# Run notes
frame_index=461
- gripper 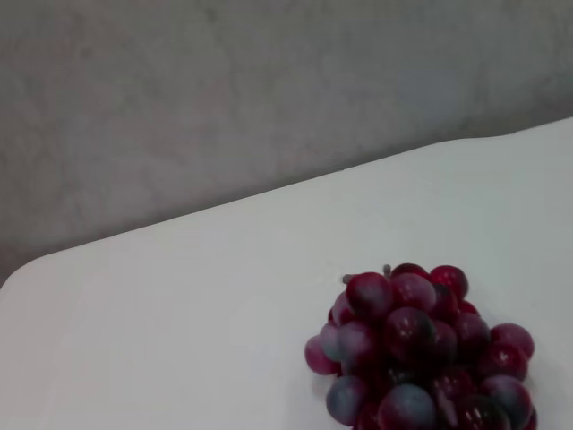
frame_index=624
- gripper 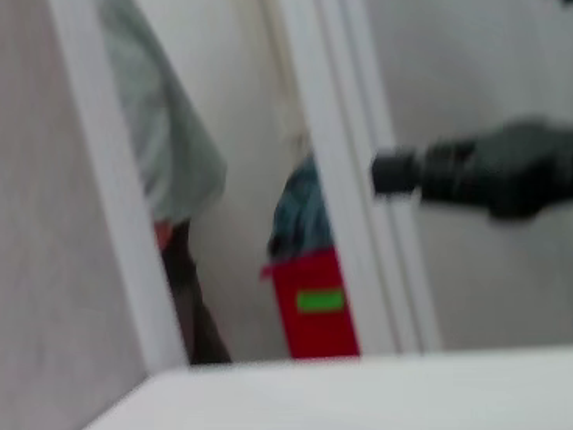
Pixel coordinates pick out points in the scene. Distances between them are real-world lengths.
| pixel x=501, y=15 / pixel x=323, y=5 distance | 0.57 metres |
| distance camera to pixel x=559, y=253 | 2.07 metres |
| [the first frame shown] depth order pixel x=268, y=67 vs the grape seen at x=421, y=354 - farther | pixel x=268, y=67 |
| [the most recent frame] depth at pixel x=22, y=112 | 1.02 metres |
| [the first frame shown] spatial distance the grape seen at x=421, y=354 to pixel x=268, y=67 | 0.28 metres |
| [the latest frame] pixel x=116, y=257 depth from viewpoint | 1.14 metres |
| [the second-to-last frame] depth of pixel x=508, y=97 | 0.45 metres |
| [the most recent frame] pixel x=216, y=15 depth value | 2.69 metres |
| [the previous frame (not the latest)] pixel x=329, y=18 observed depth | 0.41 metres |
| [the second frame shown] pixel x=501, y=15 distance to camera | 1.97 metres |
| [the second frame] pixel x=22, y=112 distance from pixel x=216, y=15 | 1.73 metres |
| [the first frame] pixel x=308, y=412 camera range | 0.25 metres |
